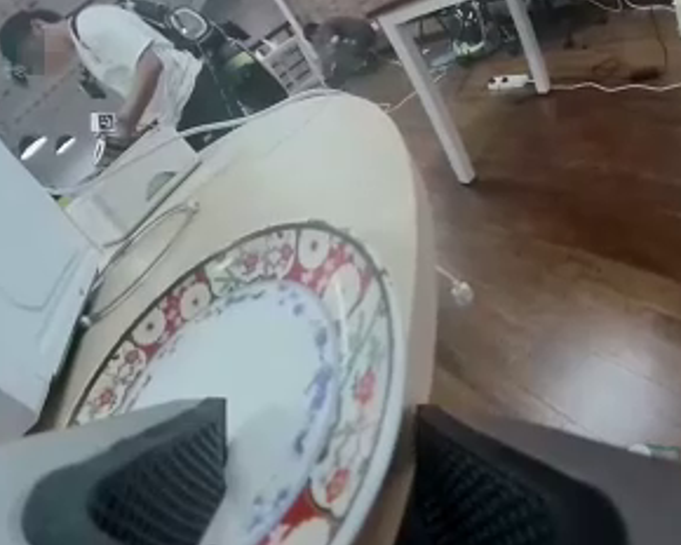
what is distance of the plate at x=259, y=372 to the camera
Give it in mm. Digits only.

132

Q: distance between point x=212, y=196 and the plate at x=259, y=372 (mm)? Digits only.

272

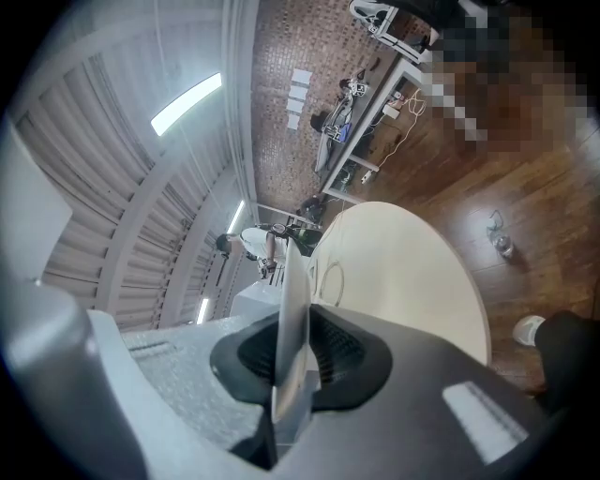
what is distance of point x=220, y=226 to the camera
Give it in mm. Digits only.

3829

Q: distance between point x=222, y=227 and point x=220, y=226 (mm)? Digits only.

138

